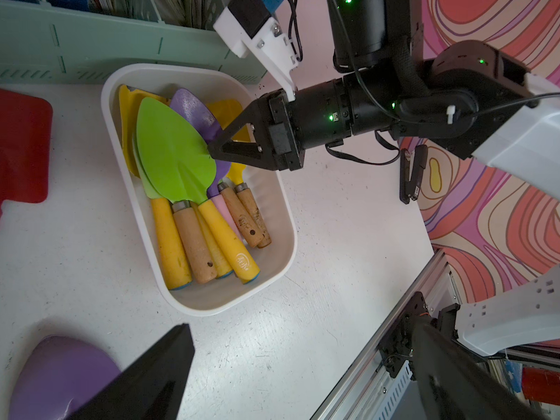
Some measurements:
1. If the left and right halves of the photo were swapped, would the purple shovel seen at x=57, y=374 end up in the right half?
yes
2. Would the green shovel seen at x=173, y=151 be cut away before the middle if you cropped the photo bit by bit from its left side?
yes
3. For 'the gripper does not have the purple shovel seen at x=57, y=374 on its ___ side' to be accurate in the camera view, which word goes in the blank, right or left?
right
